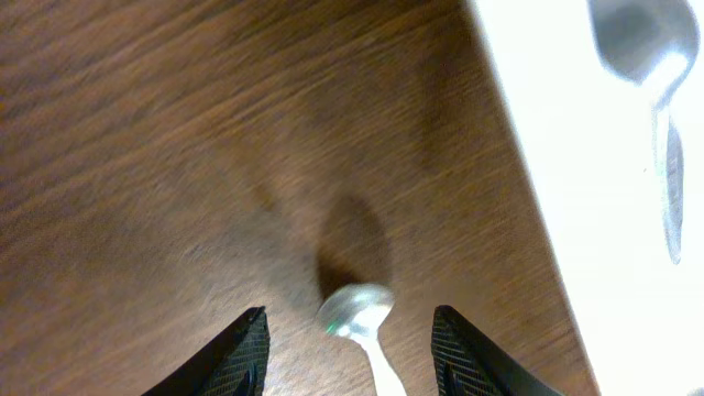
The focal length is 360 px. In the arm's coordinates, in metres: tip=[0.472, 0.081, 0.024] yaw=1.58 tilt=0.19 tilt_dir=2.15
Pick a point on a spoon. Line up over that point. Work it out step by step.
Spoon: at (353, 312)
Going straight down, the gripper lands at: (336, 263)
Offset right in the picture ≈ 0.006 m
Offset up in the picture ≈ -0.020 m
Picture right, in the arm's axes = (cos(yaw), sin(yaw)) = (cos(1.58), sin(1.58)) = (-0.009, 1.000)
Picture up, in the arm's axes = (-sin(yaw), cos(yaw)) = (-1.000, -0.009)
Move = offset right × picture right + offset up × picture up = 0.006 × (-0.009, 1.000) + (-0.020) × (-1.000, -0.009) = (0.020, 0.006) m
New position = tip + move = (0.472, 0.081) + (0.020, 0.006) = (0.492, 0.087) m
Distance to move = √(0.020² + 0.006²) = 0.021 m
Lined up before moving (within 0.02 m)? 0.021 ≥ 0.02, so no
